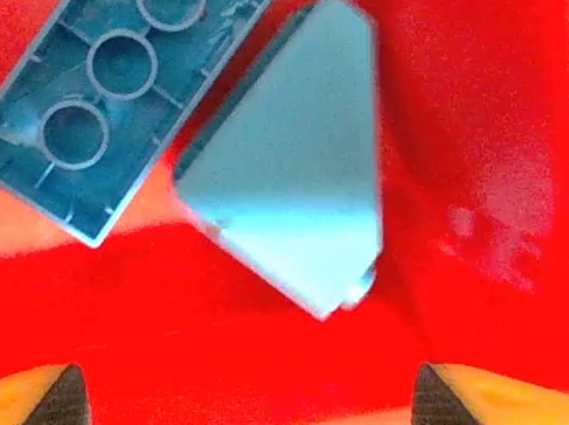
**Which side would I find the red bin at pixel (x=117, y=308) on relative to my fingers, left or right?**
left

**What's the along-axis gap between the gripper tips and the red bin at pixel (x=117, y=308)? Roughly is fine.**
2 inches

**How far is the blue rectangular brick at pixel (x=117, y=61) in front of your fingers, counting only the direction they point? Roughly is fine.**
2 inches

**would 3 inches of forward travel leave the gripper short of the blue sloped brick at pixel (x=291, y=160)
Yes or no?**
no

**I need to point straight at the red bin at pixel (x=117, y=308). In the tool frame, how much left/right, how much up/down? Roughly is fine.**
1 inch left, 1 inch down

